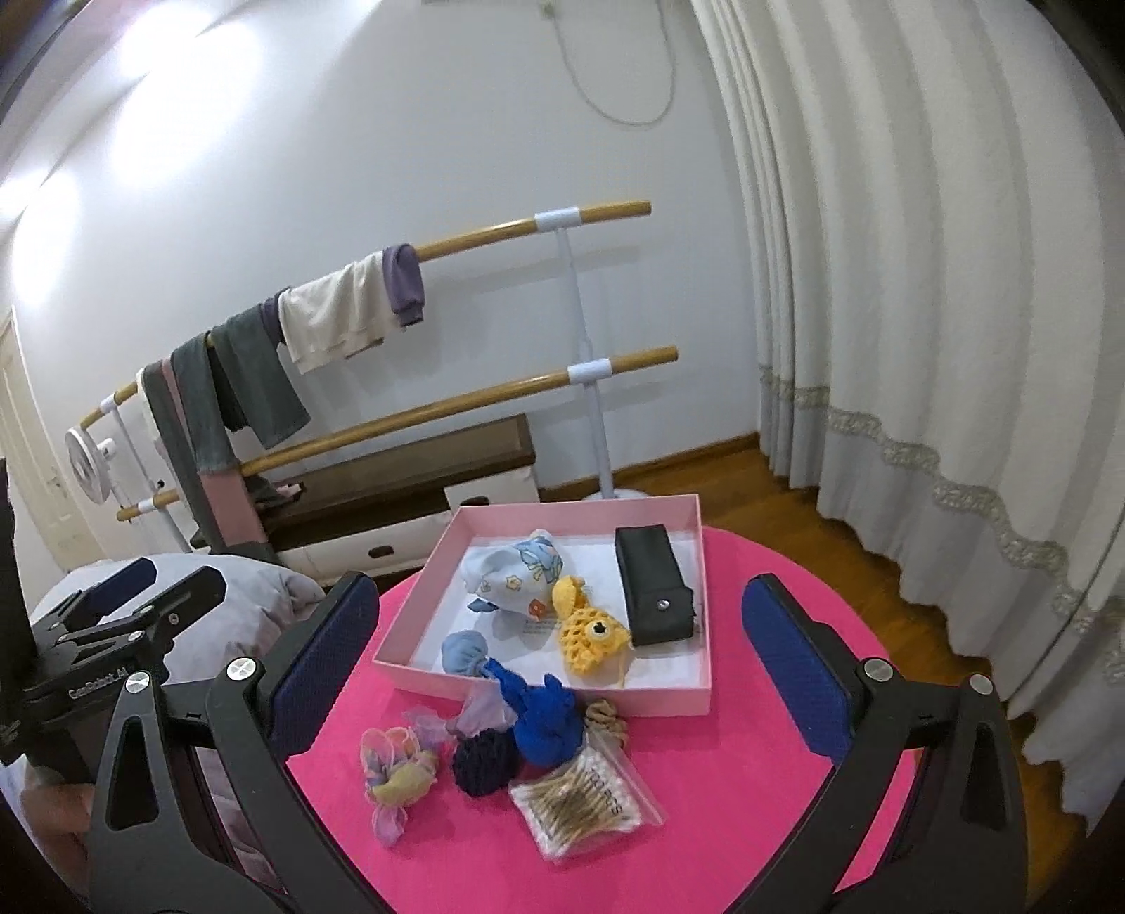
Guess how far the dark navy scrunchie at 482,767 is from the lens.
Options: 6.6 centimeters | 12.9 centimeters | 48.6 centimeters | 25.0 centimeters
25.0 centimeters
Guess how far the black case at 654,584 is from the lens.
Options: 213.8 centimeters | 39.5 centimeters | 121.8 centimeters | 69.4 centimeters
39.5 centimeters
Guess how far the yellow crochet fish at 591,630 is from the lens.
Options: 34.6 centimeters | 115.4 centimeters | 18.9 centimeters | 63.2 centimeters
34.6 centimeters
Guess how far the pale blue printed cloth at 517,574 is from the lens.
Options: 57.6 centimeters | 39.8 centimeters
39.8 centimeters
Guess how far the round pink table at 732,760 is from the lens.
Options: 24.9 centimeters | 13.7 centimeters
24.9 centimeters
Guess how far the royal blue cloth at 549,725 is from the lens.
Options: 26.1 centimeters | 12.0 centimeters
26.1 centimeters
